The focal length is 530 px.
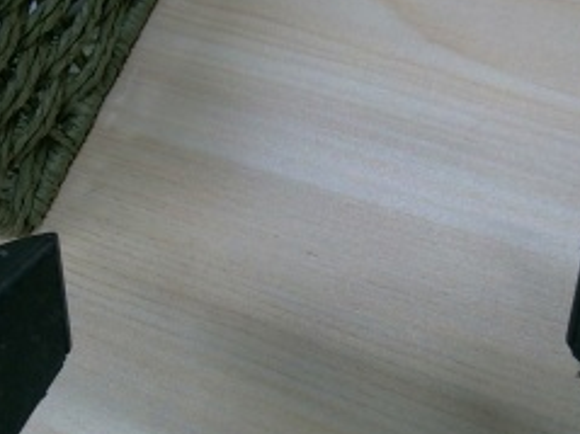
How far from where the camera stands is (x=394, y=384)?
4.86 inches

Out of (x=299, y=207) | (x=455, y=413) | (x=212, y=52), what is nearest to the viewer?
(x=455, y=413)

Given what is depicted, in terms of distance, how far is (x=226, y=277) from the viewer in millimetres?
137

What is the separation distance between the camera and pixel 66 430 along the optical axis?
0.421 ft

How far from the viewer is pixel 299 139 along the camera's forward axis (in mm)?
147

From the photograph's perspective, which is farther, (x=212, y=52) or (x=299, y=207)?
(x=212, y=52)

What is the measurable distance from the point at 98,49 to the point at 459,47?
0.337 ft

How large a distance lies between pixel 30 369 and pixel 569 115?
0.14 m

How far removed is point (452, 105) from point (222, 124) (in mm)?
64

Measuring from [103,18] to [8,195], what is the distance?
56 mm

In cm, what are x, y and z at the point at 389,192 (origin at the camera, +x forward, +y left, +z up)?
(13.9, -2.6, 0.6)

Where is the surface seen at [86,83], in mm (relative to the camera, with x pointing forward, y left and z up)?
(147, 58, 38)

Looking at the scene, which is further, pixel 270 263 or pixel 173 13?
pixel 173 13

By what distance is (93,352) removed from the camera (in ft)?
0.44

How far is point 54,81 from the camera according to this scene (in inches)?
5.33

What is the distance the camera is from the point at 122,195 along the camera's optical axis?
148 mm

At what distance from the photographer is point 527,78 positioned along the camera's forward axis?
14.5 cm

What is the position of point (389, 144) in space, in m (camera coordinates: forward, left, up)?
(0.144, -0.027, 0.020)

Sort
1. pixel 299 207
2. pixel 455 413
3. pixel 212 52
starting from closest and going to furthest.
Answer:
1. pixel 455 413
2. pixel 299 207
3. pixel 212 52

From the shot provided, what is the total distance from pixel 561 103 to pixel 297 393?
102 mm

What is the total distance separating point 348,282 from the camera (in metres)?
0.13

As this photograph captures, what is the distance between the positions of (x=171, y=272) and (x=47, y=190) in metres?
0.04

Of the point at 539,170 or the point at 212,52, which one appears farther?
the point at 212,52
